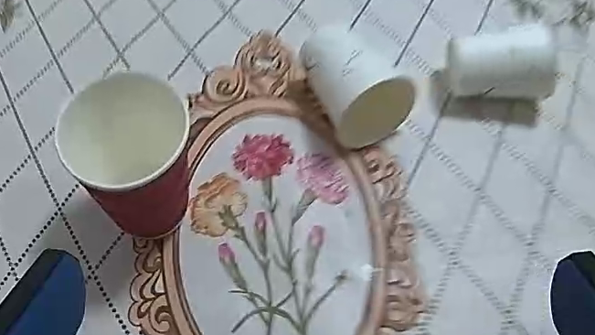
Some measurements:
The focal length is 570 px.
[request] quick one: does the red paper cup located at (125, 130) move right or left to get to the large white paper cup located at (364, 93)?
[reply] Right.
[request] Is the large white paper cup located at (364, 93) wider than 4 cm in width?
[reply] Yes.
